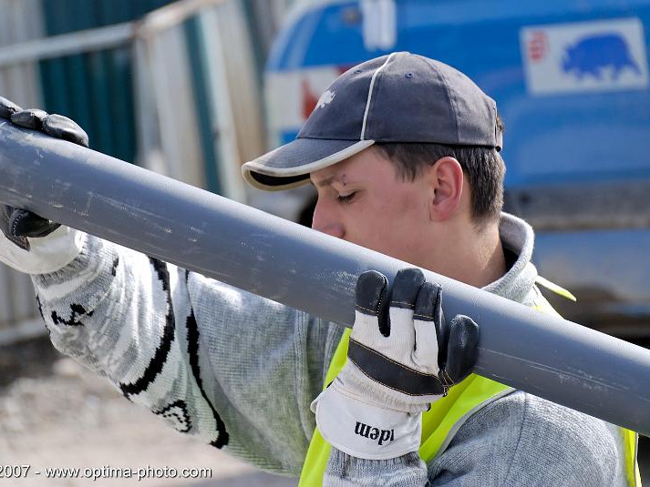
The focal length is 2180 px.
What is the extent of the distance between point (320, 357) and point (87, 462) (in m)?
5.46

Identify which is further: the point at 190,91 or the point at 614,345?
the point at 190,91

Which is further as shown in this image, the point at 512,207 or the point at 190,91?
the point at 190,91

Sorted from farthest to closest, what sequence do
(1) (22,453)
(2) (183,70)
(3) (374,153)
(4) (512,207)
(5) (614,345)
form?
(2) (183,70)
(1) (22,453)
(4) (512,207)
(3) (374,153)
(5) (614,345)

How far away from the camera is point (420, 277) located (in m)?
3.29

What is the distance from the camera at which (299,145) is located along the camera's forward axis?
405 cm

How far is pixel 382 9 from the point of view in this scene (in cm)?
865

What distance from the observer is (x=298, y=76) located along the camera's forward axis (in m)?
9.00

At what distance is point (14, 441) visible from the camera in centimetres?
1040

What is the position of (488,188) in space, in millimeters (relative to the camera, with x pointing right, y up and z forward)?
(308, 103, 4128)

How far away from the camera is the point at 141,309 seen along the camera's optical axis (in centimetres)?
433

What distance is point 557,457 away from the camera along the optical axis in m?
3.55

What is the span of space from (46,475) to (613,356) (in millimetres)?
6563

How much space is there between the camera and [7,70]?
513 inches

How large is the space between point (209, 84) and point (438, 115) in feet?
33.6

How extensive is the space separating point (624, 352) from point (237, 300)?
1437mm

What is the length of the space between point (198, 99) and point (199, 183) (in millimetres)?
552

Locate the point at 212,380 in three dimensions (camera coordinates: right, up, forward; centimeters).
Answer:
(-23, -28, 452)

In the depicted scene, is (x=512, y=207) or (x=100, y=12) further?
(x=100, y=12)

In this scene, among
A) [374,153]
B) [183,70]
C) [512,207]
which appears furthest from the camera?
[183,70]

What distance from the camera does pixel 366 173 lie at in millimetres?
3945

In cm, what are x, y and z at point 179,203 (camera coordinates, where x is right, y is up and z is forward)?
(-23, 6, 341)

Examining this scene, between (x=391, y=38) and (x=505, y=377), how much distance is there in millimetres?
5434
